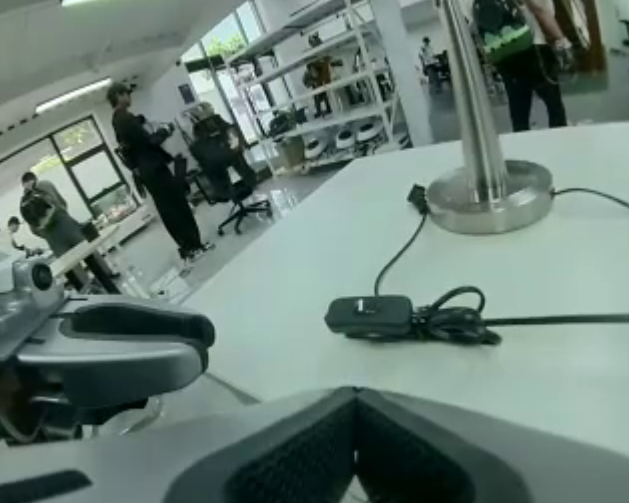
Which of these two is further from the camera: the spot at pixel x=87, y=119, the spot at pixel x=251, y=229?
The spot at pixel x=87, y=119.
i need the depth for the spot at pixel x=373, y=25
I need it in m.
2.85 m.
How far off is the spot at pixel x=373, y=25 from the spot at pixel x=87, y=119? I need it in m.
5.03 m.
What's the straight distance from the spot at pixel x=251, y=229 over to the spot at pixel x=405, y=111? I need it in m.
2.14 m.
